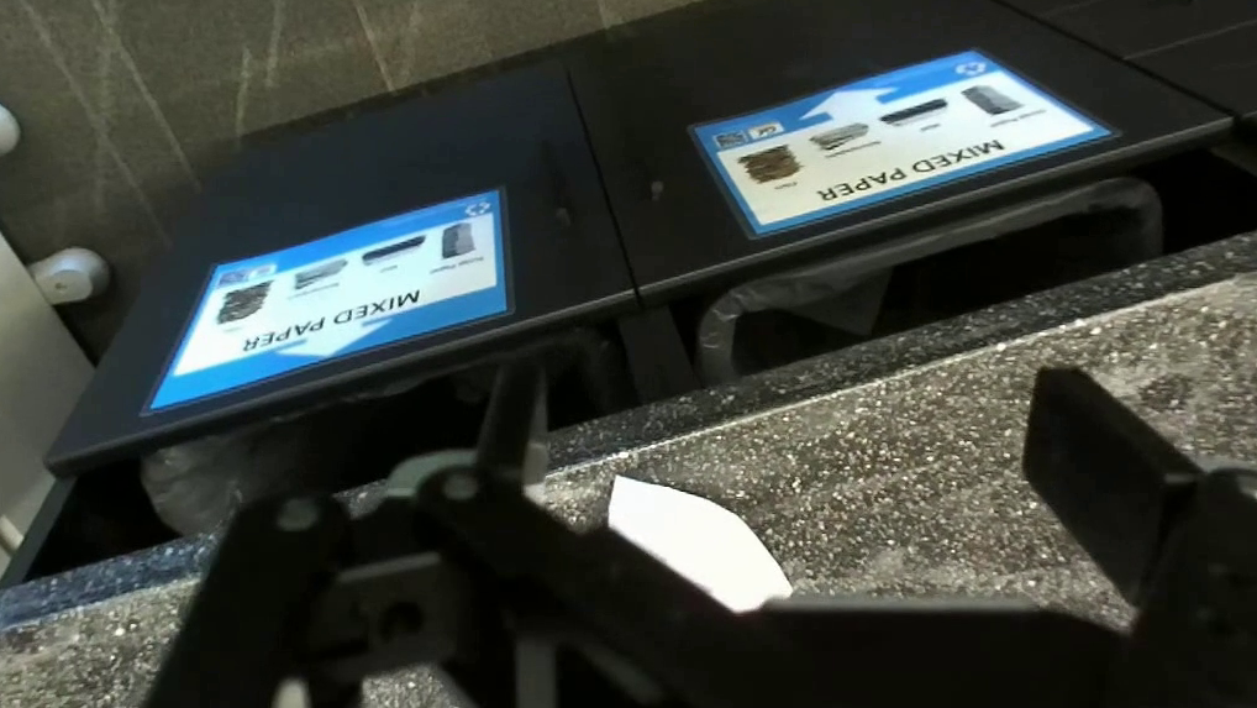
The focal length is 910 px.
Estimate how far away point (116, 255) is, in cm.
131.3
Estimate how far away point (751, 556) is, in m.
0.494
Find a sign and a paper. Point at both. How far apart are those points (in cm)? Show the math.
Sign: pixel (936, 121), depth ≈ 73.8 cm
Paper: pixel (694, 535), depth ≈ 49.3 cm
Gap across the image ≈ 34.4 cm
Depth gap = 73.8 − 49.3 = 24.5 cm
Total distance = √(gap across the image² + depth gap²) = √(34.4² + 24.5²) = 42.2 cm
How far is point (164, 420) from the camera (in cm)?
65.9
